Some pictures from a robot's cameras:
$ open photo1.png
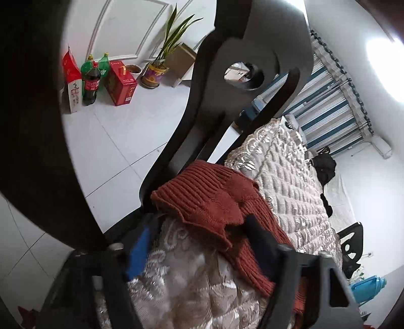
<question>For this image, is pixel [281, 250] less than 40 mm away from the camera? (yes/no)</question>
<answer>no</answer>
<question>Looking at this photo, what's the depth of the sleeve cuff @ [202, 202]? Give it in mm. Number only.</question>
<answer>89</answer>
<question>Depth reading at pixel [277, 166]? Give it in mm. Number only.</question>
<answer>209</answer>
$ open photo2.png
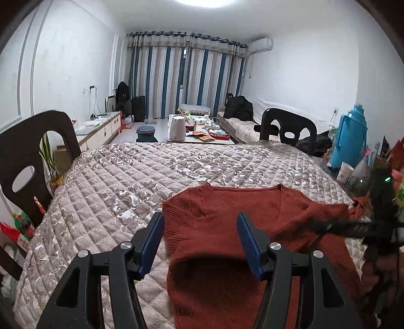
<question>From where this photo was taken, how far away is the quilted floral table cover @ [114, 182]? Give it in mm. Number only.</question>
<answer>304</answer>
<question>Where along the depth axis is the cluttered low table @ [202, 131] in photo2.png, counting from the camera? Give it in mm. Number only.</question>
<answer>1609</answer>
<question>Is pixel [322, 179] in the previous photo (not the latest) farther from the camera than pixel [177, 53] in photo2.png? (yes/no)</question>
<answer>no</answer>
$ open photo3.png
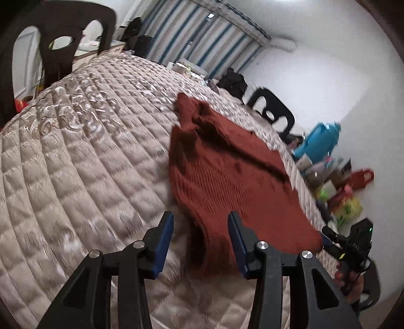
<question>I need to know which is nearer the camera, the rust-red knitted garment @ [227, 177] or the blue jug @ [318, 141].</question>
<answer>rust-red knitted garment</answer>
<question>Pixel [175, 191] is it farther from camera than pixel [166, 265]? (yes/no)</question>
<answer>yes</answer>
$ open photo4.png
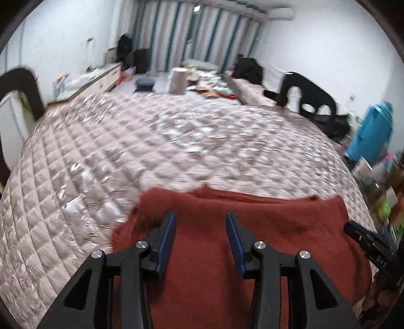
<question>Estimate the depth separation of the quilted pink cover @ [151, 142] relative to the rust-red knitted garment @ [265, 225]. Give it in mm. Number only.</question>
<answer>86</answer>
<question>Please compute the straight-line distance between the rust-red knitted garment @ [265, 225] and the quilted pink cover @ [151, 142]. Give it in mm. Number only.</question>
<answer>190</answer>
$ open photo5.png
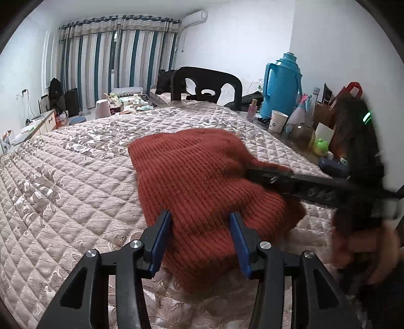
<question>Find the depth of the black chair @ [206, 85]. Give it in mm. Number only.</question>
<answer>629</answer>
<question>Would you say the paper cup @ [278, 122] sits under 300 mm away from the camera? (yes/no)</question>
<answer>no</answer>
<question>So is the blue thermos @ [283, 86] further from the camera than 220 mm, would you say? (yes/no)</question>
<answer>yes</answer>
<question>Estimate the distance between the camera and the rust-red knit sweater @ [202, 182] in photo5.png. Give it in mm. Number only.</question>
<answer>136</answer>
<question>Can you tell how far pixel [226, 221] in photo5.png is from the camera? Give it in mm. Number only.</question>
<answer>120</answer>
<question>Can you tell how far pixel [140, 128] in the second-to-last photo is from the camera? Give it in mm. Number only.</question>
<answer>243</answer>
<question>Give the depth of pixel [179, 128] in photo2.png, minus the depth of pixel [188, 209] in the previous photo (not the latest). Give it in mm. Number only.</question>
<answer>1155</answer>
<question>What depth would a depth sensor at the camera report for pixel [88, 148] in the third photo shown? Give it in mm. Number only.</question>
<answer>136</answer>
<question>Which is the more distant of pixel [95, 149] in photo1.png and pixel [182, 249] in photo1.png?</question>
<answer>pixel [95, 149] in photo1.png</answer>
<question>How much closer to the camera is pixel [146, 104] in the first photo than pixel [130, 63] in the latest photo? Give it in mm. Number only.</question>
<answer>1759</answer>
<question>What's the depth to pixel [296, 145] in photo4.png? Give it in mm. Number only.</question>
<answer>328</answer>
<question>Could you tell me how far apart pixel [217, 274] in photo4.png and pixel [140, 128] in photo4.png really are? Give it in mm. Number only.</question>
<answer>240</answer>
